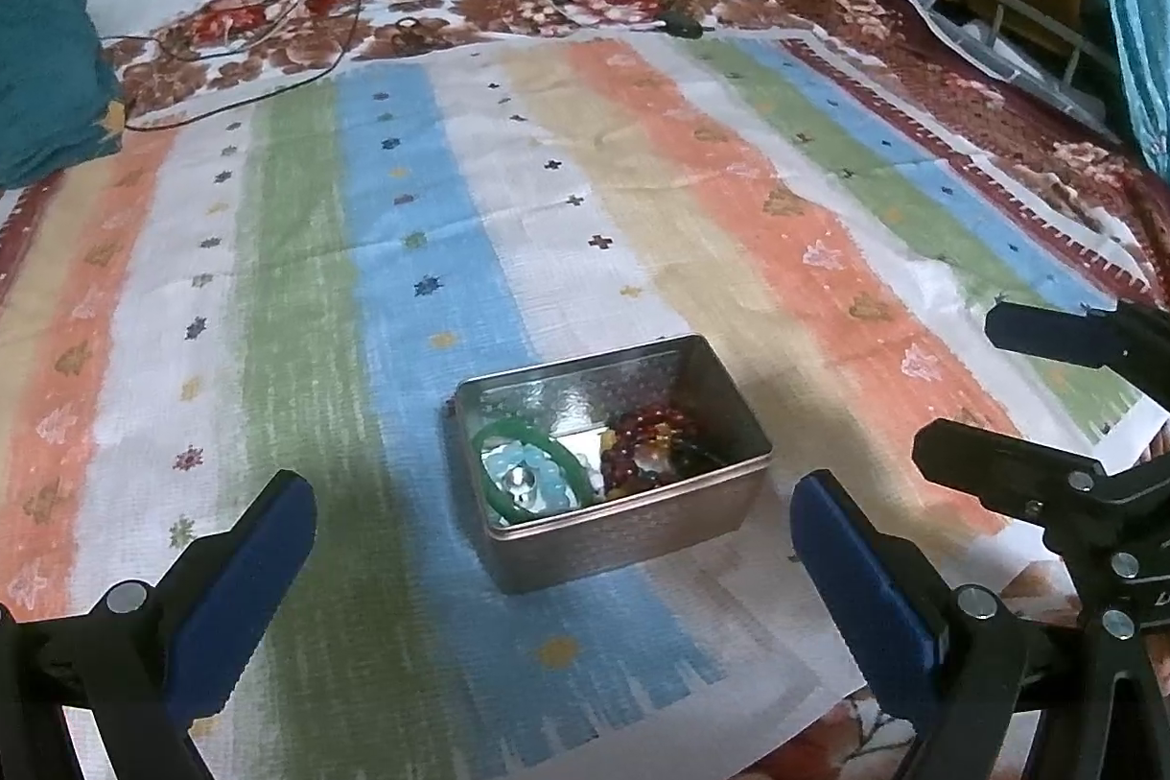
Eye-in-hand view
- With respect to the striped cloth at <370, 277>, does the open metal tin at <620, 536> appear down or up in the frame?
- Down
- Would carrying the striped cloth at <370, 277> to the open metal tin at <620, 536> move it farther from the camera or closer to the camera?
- Closer
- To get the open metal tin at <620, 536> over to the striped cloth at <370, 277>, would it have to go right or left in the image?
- Left
